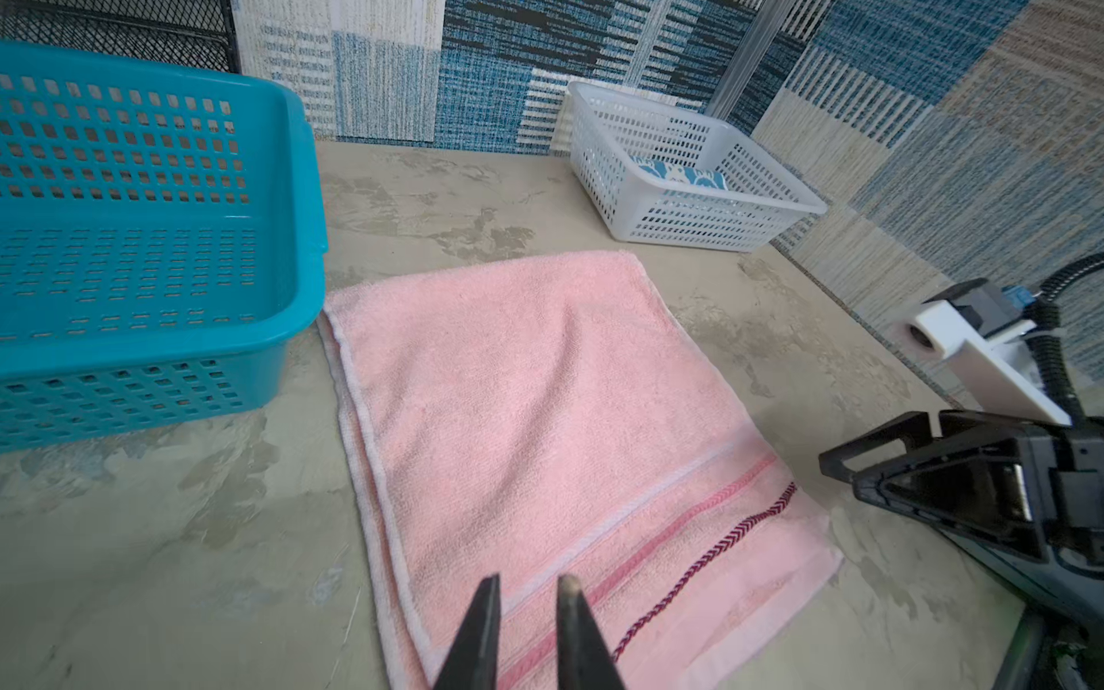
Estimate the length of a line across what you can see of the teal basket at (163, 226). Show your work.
Real span: about 24.9 cm
Opposite edges: (163, 64), (163, 424)
Apparent span = 424 - 64 = 360 px
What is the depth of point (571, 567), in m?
0.251
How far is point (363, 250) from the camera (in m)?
0.380
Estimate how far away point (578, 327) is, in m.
0.398
